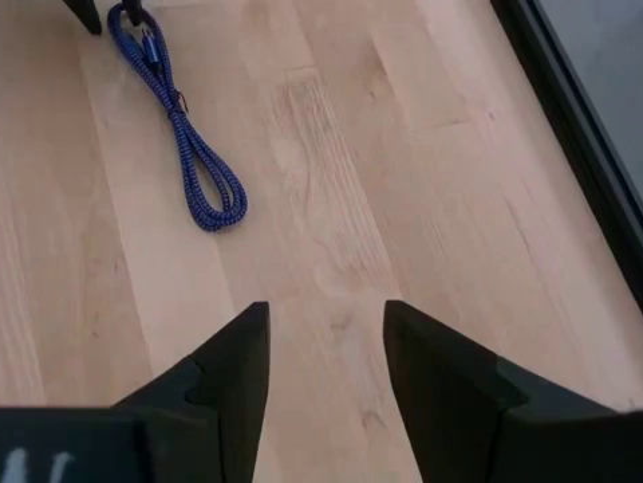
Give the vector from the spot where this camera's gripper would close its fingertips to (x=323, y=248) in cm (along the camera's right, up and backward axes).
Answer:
(-0.1, 1.5, -13.6)

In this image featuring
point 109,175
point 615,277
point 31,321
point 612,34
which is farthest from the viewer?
point 612,34

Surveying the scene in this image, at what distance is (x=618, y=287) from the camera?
0.969ft

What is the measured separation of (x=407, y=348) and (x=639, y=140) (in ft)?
6.298

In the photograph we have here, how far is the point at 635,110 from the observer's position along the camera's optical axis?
1.665m

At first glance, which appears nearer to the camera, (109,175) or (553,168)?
(109,175)

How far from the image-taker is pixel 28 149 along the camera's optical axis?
213mm

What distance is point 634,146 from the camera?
160.0 centimetres

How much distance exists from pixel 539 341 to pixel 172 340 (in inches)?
8.27

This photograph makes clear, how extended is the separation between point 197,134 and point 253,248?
0.072 m

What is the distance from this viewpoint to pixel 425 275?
0.849 feet

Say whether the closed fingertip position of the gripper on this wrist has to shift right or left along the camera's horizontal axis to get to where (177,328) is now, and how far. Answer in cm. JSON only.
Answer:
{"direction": "left", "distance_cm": 7.3}

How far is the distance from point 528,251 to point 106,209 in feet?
0.825

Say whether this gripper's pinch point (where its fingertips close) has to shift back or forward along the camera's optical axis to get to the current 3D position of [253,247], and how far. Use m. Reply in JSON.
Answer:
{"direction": "forward", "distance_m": 0.124}

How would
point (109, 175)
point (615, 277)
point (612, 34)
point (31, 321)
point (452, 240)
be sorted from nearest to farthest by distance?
1. point (31, 321)
2. point (109, 175)
3. point (452, 240)
4. point (615, 277)
5. point (612, 34)

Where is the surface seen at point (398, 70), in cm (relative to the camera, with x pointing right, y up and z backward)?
(5.1, 11.5, -29.9)

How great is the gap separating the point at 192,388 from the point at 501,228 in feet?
0.854

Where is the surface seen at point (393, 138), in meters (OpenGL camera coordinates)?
(0.045, 0.065, -0.281)

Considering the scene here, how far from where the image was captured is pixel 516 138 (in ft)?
1.017

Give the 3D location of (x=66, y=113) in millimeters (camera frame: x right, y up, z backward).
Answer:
(-139, 70, -224)

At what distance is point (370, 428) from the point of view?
0.731ft

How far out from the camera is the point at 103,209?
21.6 cm

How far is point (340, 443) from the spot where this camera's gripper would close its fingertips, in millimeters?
135

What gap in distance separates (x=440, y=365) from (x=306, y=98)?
8.92 inches

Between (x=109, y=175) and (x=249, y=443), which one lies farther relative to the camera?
(x=109, y=175)

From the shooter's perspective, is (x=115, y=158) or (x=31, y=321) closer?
(x=31, y=321)

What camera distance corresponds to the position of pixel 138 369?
19.9 cm
